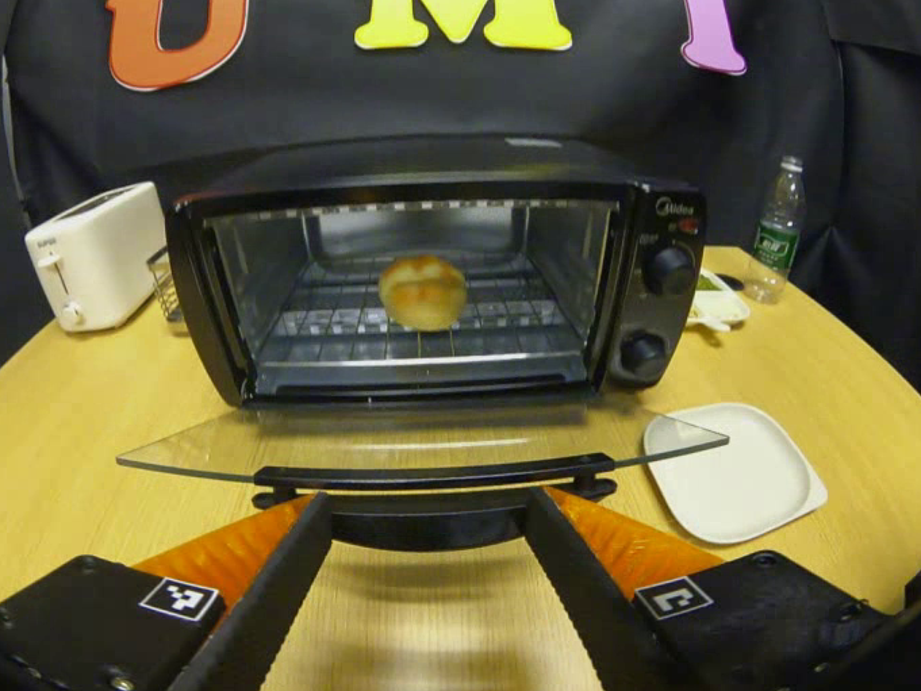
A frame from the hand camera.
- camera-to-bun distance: 31.9 cm
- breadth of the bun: 6.6 cm
